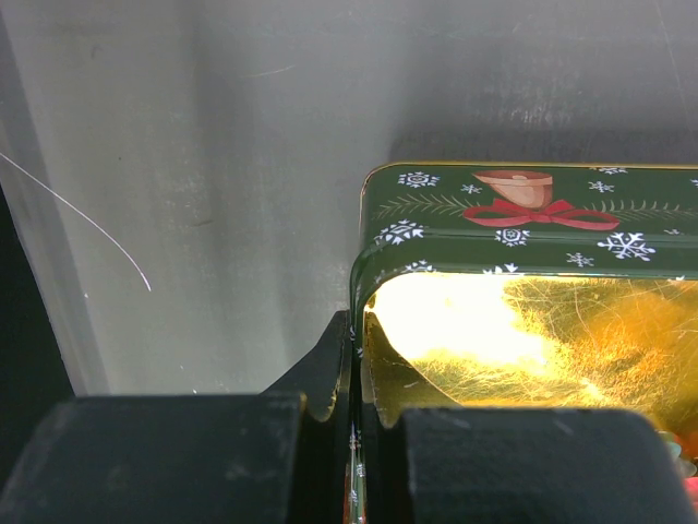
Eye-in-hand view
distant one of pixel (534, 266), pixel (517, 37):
pixel (517, 37)
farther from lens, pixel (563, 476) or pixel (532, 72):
pixel (532, 72)
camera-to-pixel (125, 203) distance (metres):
0.160
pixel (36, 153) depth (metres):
0.151
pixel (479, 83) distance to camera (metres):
0.143
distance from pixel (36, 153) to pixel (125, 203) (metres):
0.034
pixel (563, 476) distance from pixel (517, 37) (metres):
0.144
